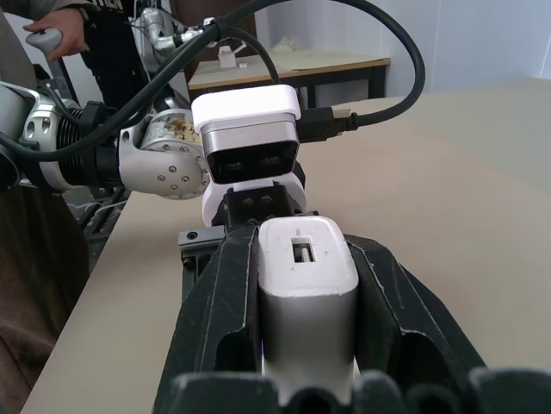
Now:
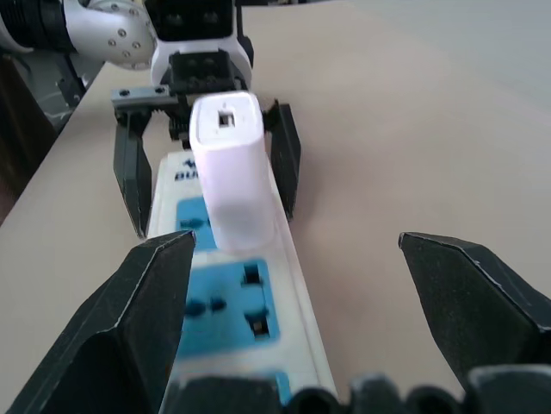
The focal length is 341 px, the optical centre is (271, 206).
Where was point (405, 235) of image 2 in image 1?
on the gripper
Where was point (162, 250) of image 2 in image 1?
on the gripper
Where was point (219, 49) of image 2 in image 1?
[275, 183]
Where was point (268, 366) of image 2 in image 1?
out of view
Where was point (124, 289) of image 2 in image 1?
on the gripper
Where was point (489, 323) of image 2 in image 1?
on the gripper
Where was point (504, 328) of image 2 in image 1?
on the gripper
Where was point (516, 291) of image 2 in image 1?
on the gripper
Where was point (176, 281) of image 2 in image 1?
on the gripper
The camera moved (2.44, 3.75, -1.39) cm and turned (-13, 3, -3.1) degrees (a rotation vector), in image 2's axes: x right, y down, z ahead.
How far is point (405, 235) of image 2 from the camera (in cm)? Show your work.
In image 1: it moves with the camera, so can't triangulate
Depth ≈ 10.0 cm
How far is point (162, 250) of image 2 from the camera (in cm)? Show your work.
In image 1: it moves with the camera, so can't triangulate
Depth ≈ 7.8 cm
